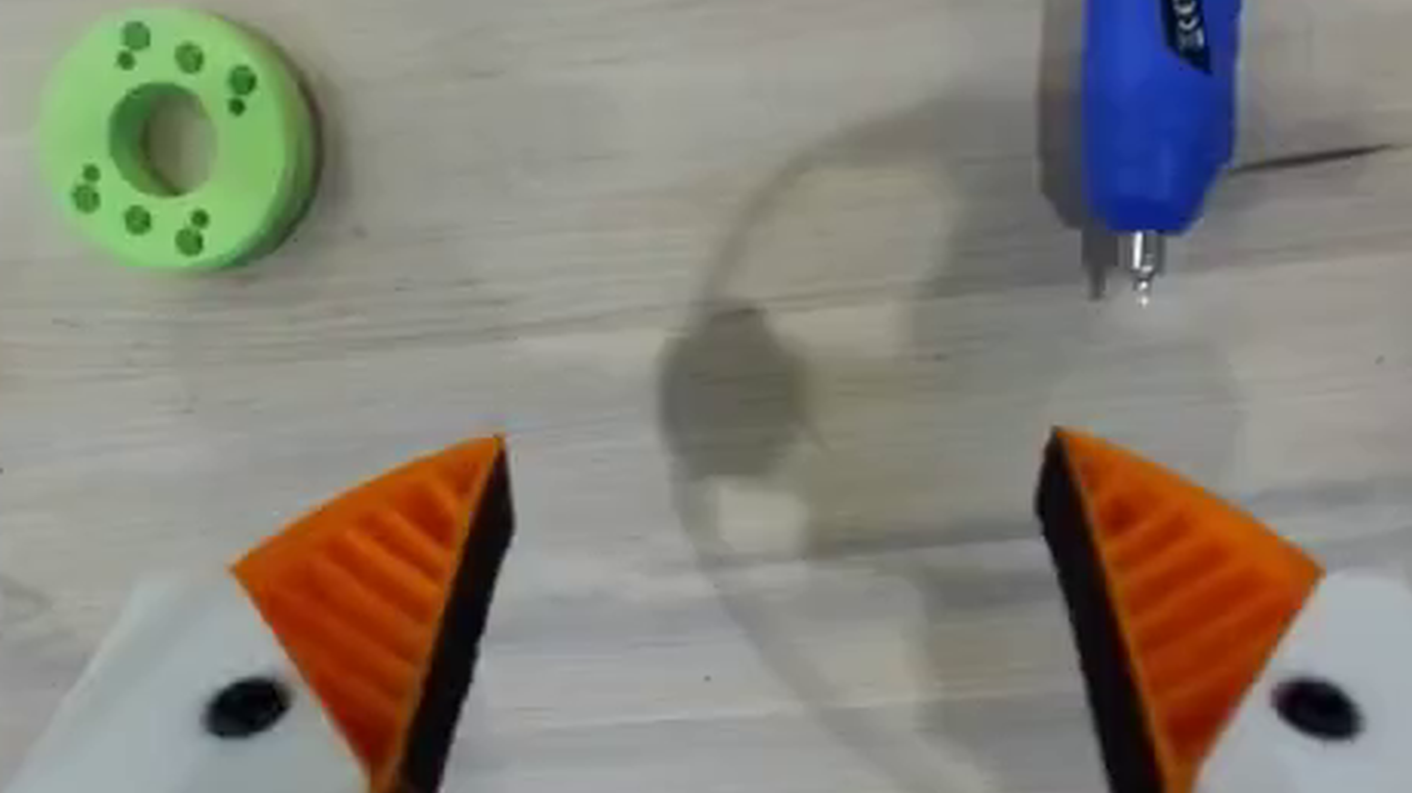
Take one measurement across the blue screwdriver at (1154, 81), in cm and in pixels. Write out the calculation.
True span ≈ 4.5 cm
Edge pixels: (1079, 81), (1235, 81)
Span in the image = 1235 − 1079 = 156 px
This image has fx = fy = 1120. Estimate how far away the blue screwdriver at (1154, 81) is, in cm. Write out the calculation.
Depth = focal length × true span / span in the image = 1120 × 4.5 / 156 = 32.3 cm
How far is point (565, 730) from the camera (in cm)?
41.8
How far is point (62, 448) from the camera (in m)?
0.414
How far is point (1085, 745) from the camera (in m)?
0.407
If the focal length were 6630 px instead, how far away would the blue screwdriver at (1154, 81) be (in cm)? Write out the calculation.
Depth = focal length × true span / span in the image = 6630 × 4.5 / 156 = 191.2 cm
